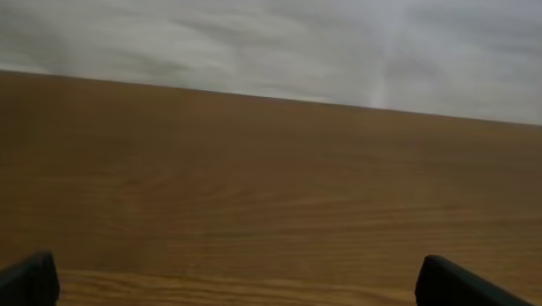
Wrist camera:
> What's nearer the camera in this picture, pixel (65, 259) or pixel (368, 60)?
pixel (65, 259)
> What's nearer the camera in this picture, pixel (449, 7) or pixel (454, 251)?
pixel (454, 251)
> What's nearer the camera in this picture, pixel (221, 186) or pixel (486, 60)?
pixel (221, 186)
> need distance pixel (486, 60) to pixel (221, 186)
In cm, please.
50.9
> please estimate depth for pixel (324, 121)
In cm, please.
60.1
